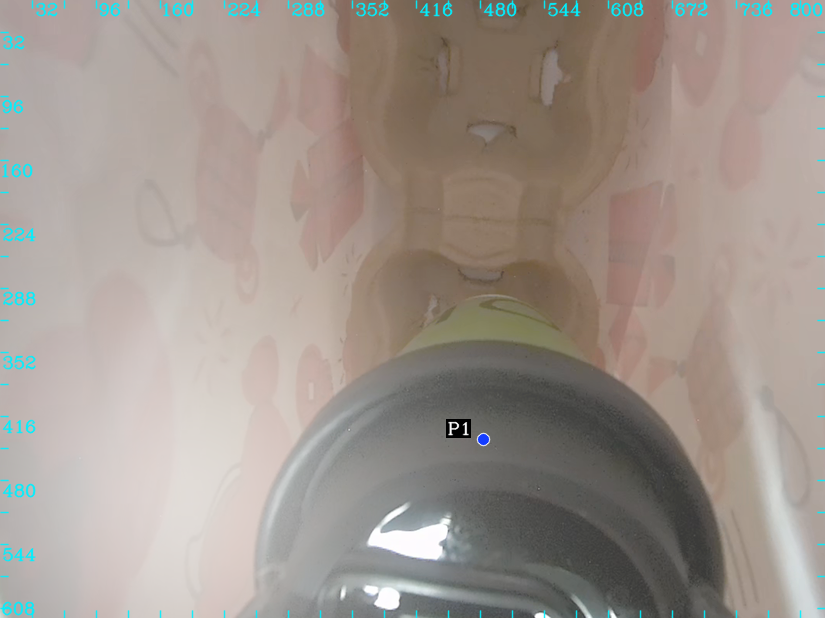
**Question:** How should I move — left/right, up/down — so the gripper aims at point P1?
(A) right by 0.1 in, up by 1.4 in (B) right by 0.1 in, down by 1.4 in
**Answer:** A

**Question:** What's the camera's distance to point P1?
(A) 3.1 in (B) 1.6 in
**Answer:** A

